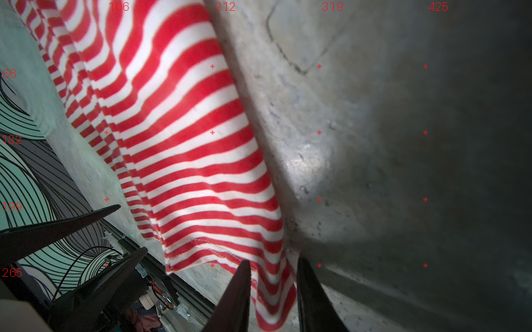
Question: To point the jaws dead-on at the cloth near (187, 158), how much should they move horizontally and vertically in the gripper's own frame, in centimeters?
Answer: left 3.9 centimeters, up 5.0 centimeters

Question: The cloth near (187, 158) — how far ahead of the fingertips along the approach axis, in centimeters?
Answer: 1.8 centimeters

